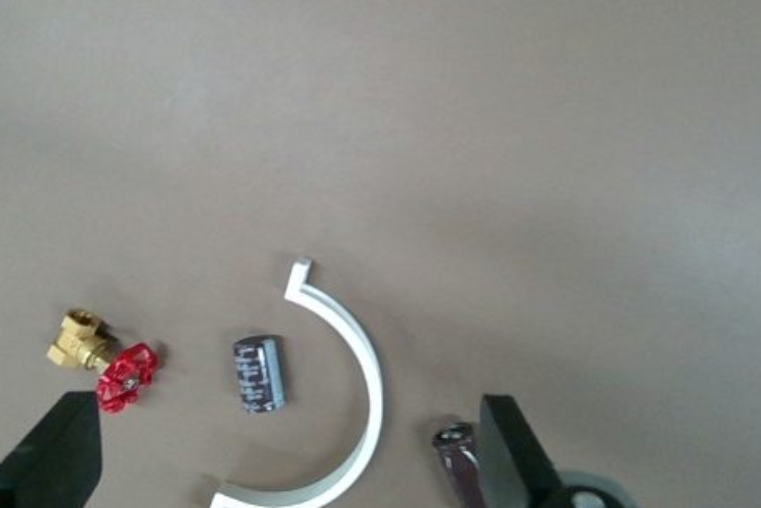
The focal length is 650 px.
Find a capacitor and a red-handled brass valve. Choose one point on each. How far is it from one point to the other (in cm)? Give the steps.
Capacitor: pixel (255, 353), depth ~ 43.5 cm
Red-handled brass valve: pixel (127, 370), depth ~ 43.3 cm
Gap in the image plane ~ 8.7 cm
Depth gap = 43.5 - 43.3 = 0.2 cm
Total distance = sqrt(gap in the image plane**2 + depth gap**2) = sqrt(8.7**2 + 0.2**2) = 8.7 cm
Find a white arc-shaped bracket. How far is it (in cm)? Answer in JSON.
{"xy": [233, 498], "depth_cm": 44.6}
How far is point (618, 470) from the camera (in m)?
0.438
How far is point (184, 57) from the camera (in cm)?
45.7
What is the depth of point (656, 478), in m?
0.435
